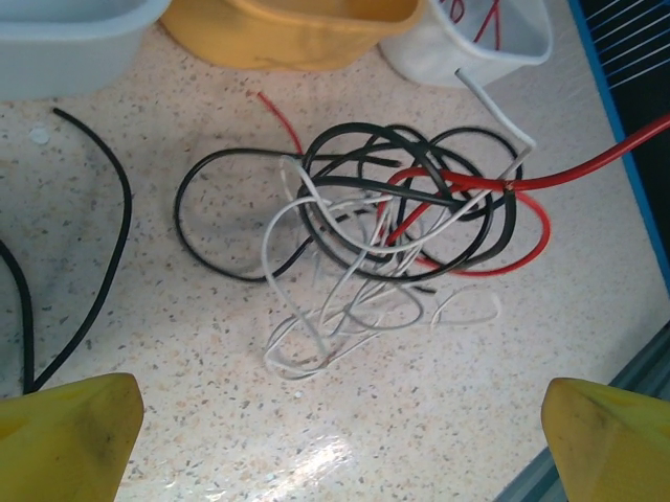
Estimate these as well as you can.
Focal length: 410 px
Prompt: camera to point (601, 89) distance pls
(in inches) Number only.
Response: 22.8

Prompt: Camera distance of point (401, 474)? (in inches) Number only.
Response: 9.6

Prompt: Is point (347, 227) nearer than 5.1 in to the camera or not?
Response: no

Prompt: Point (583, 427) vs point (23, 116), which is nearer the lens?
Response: point (583, 427)

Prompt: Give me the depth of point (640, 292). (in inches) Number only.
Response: 19.3

